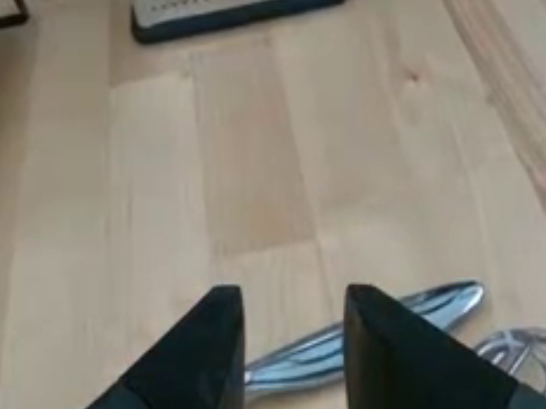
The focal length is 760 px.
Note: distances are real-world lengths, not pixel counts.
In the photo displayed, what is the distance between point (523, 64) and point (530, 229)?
10.0cm

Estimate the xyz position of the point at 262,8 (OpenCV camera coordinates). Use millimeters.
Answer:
(-7, -111, 427)

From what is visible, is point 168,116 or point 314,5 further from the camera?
point 314,5

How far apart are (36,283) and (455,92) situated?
217 mm

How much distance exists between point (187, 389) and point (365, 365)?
28 millimetres

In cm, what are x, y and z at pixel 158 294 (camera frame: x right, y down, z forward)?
(-5.0, 3.9, 32.7)

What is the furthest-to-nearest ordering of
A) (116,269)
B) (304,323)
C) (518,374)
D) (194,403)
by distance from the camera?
(116,269), (304,323), (518,374), (194,403)

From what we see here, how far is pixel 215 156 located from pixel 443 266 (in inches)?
4.85

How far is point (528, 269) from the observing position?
0.31 metres

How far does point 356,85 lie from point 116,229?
5.50 inches

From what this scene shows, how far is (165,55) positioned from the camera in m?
0.43

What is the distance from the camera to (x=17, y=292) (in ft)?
1.11

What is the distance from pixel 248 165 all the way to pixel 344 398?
0.13 metres

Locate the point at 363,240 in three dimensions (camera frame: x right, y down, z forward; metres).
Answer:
(0.038, 0.015, 0.327)

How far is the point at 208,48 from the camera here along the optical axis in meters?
0.43

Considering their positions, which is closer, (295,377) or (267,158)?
(295,377)

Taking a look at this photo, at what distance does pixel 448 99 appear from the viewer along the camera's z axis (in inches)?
14.63

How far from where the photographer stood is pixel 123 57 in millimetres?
434

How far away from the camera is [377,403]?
90 millimetres

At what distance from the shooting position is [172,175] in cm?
36.9

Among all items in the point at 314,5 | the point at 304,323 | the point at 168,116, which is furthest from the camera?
the point at 314,5

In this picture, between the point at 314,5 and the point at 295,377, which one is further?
the point at 314,5

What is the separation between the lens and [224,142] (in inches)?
14.86
